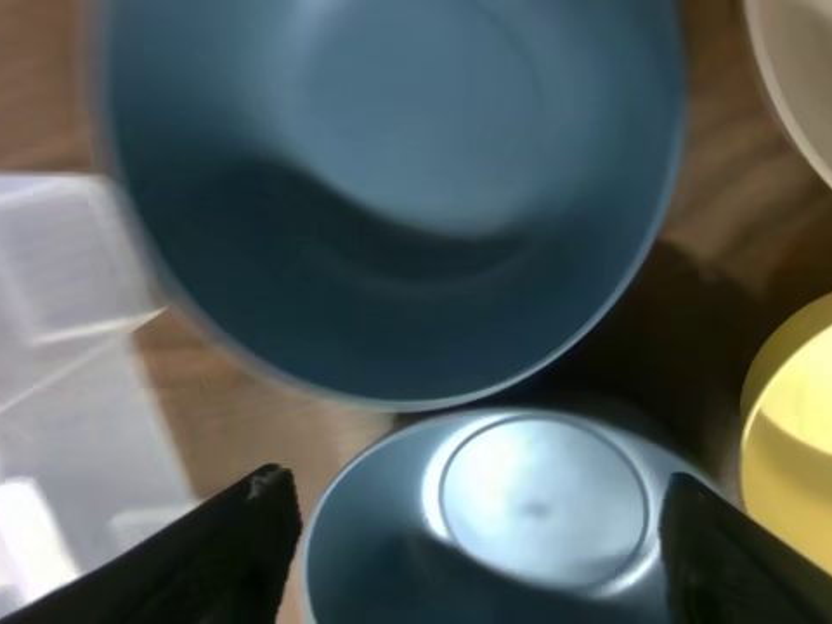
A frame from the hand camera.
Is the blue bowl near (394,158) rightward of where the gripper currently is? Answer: no
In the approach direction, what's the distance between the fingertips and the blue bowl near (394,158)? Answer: 0.152 meters
